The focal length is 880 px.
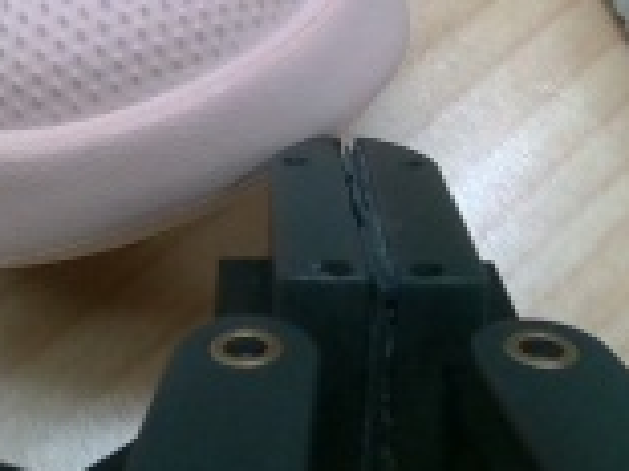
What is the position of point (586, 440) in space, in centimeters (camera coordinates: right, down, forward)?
(1.9, 1.4, 6.3)

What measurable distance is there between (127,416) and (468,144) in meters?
0.071

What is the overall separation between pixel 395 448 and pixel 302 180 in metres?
0.029

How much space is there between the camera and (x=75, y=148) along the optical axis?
0.096m

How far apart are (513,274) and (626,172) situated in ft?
0.094

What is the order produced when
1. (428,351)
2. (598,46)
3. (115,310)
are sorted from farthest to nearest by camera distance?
(598,46), (115,310), (428,351)

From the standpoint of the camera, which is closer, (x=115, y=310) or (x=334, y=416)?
(x=334, y=416)

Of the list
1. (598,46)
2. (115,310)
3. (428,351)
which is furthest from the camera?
(598,46)

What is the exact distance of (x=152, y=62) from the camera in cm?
10.0

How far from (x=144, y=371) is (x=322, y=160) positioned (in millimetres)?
49

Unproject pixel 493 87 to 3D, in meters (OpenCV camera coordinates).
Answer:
(0.031, -0.026, 0.154)

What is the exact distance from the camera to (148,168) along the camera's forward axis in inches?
3.92

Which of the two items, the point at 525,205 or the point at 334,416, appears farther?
the point at 525,205

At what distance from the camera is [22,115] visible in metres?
0.096

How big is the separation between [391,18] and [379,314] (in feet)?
0.141

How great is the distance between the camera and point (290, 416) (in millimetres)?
66

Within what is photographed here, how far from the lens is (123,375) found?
12.6 centimetres

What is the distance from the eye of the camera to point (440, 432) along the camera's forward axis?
0.268 ft

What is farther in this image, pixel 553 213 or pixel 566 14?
pixel 566 14

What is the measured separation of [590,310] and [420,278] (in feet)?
0.216

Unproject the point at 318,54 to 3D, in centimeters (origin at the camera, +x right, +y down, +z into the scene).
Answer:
(0.0, -2.0, 9.9)

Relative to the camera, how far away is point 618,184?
14.7 cm

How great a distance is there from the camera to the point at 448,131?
14.9 centimetres
